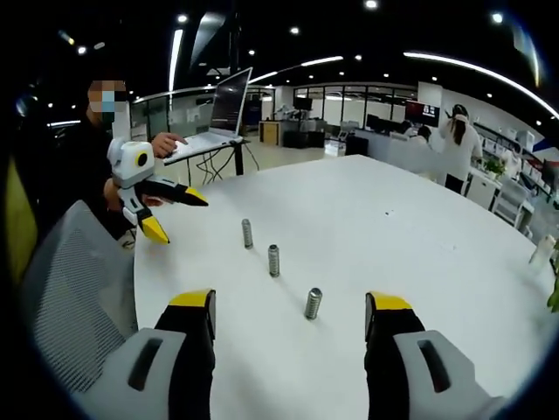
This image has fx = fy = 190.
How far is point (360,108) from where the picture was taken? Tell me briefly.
Close to 474.9 cm.

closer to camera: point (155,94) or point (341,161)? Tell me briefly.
Looks like point (341,161).

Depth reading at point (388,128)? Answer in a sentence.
It's 378.2 cm away.

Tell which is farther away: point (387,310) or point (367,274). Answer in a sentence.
The more distant is point (367,274).

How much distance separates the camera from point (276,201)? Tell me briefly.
49.6 cm or so.

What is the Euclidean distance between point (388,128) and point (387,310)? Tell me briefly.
approx 494.9 cm

